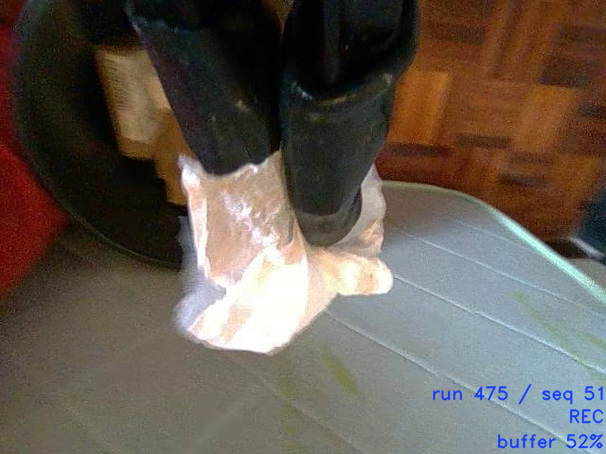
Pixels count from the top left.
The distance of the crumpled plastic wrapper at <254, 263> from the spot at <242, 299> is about 1.4 cm.
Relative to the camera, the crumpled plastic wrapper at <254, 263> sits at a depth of 8.3 cm.
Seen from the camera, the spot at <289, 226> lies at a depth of 7.6 cm.
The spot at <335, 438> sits 27.6 cm from the camera.
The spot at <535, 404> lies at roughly 32.1 cm from the camera.
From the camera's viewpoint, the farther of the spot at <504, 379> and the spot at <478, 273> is the spot at <478, 273>.
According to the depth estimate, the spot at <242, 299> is 9.3 cm from the camera.
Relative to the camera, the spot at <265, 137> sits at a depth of 5.9 cm.
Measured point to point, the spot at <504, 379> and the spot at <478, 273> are 17.1 cm apart.
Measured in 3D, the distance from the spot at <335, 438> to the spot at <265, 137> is 27.4 cm.
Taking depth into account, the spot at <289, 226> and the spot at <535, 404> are 34.7 cm apart.
